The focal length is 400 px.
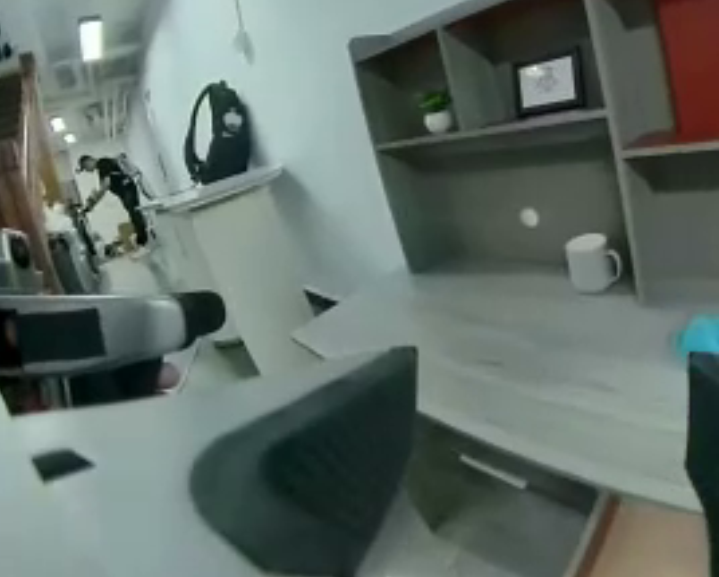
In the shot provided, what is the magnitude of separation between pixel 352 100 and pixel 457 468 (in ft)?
3.817

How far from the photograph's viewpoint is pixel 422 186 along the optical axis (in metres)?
1.066

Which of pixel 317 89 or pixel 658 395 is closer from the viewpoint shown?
pixel 658 395

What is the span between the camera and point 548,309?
0.702 m

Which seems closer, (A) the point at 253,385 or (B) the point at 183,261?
(A) the point at 253,385

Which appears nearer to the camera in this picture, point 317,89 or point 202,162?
point 317,89

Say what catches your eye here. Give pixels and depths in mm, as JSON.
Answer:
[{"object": "shelf", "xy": [481, 178], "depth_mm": 904}, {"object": "red panel", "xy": [717, 46], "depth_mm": 331}]

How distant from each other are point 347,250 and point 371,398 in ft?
5.290

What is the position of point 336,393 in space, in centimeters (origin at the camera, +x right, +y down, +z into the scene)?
(-0.5, 2.0, 8.6)

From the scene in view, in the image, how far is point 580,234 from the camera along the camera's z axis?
29.57 inches

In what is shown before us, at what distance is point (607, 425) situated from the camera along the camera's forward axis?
43.5 cm

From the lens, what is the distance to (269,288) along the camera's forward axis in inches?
63.93

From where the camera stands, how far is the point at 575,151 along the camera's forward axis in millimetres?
660

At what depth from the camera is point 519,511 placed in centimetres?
116.0

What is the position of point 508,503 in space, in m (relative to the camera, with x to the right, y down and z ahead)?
(0.391, 0.679, 1.203)

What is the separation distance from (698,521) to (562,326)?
366mm

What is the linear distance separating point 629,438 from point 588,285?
0.353m

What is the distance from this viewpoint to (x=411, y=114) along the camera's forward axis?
3.249 ft
